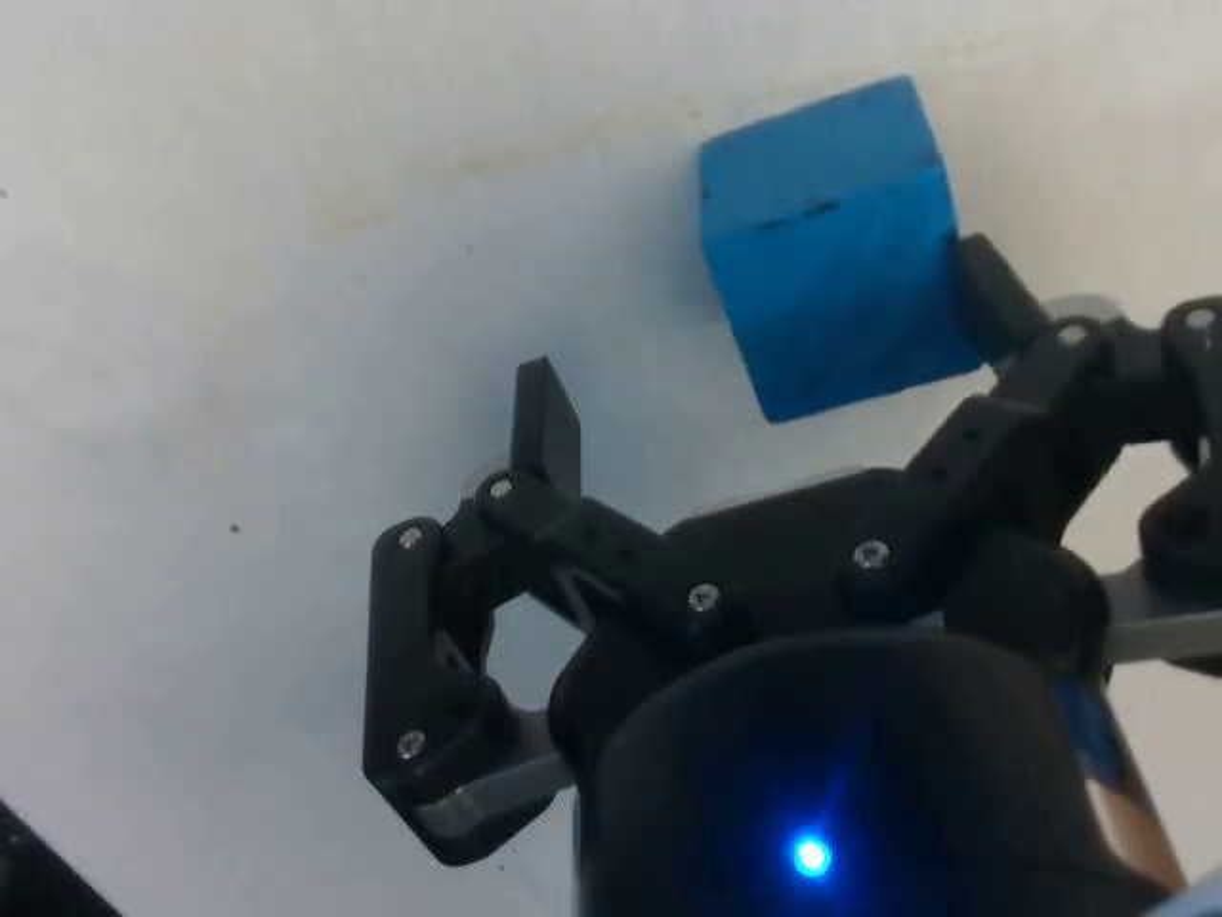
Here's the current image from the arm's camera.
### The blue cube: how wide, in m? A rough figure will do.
0.05 m.

